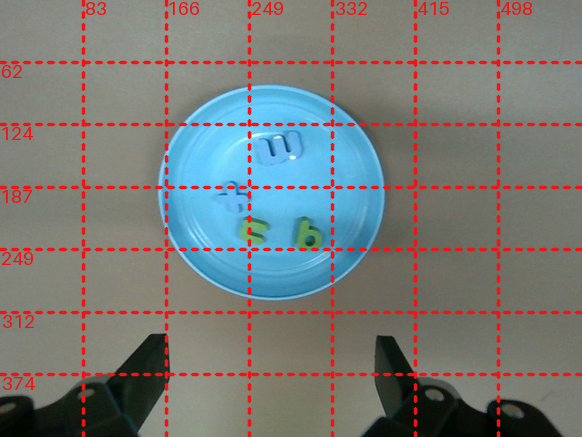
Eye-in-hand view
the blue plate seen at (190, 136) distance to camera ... 0.299 m
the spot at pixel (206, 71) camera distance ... 0.297 m
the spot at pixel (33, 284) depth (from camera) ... 0.374 m
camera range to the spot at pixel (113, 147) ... 0.320 m
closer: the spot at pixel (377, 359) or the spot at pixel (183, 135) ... the spot at pixel (377, 359)
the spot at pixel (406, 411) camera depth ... 0.097 m
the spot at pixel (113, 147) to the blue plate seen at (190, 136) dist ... 0.080 m
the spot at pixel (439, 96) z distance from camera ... 0.307 m
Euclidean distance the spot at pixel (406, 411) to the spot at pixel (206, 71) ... 0.289 m
